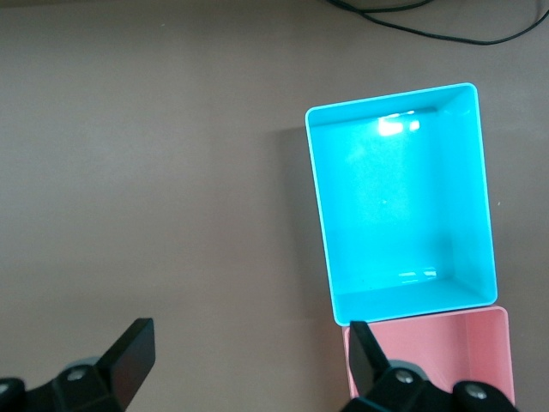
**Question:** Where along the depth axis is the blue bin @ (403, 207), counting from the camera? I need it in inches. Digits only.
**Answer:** 22.4

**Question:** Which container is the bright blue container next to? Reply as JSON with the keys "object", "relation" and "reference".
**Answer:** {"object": "blue container", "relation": "next to", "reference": "pink container"}

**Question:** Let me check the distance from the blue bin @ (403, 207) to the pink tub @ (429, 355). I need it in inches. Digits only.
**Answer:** 10.5

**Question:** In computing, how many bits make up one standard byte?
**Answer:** Eight bits

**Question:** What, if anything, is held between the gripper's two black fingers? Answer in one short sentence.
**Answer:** Nothing is held between the gripper's fingers.

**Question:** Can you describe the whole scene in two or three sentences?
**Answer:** Two open, empty plastic containers, one bright blue and one pink, sit on a plain grey-brown surface. Black gripper parts reach in from the bottom edge of the view. A dark cable curves across the top right.

